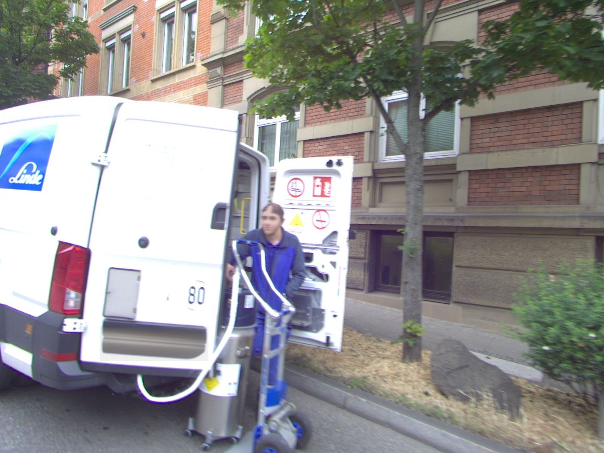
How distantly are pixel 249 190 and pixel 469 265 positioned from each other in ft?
14.2

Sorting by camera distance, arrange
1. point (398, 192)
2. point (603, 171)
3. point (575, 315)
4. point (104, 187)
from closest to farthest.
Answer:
point (104, 187)
point (575, 315)
point (603, 171)
point (398, 192)

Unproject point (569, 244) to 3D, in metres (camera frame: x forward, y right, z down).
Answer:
(5.53, 4.08, 0.27)

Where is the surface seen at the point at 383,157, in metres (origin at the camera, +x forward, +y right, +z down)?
(7.86, 1.74, -1.39)

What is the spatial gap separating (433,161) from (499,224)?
167cm

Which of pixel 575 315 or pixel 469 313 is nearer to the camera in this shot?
pixel 575 315

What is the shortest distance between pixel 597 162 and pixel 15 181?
712cm

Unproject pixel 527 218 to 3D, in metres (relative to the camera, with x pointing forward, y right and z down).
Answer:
(5.77, 3.57, -0.11)

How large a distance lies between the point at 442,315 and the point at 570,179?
9.60 ft

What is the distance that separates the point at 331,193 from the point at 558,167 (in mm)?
4428

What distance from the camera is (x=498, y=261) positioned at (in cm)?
609

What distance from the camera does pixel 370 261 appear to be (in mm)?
7636

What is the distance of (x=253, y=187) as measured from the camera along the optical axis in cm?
384

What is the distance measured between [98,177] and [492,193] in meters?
5.99

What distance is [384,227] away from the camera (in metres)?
7.39

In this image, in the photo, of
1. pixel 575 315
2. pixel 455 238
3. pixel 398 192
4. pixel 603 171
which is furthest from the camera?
pixel 398 192

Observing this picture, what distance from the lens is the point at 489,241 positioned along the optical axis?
6196mm

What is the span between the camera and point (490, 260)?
20.2ft

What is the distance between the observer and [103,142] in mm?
2511

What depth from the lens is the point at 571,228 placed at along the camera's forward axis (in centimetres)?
548

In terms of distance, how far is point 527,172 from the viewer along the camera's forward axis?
6.02 metres

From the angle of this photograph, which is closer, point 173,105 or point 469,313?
point 173,105

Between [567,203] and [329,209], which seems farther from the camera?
[567,203]
